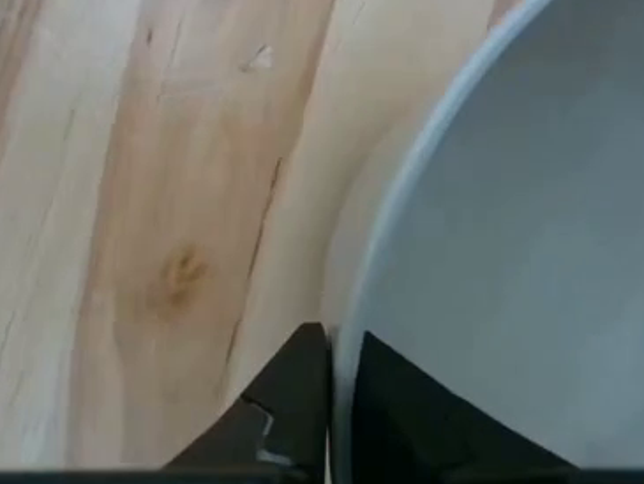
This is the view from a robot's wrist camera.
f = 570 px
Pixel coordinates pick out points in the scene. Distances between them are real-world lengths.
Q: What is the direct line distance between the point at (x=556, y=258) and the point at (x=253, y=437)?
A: ~0.12 m
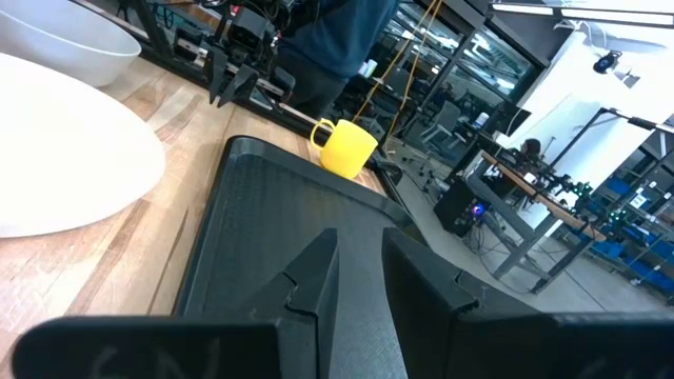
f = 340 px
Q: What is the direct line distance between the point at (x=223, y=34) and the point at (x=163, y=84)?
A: ~0.15 m
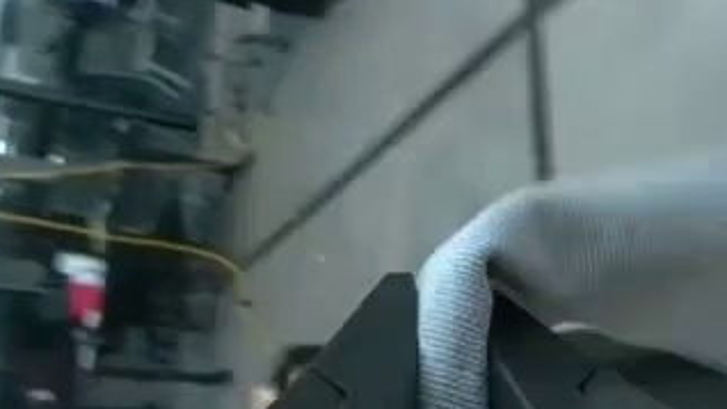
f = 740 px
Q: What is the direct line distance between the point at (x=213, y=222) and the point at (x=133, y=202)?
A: ~0.47 m
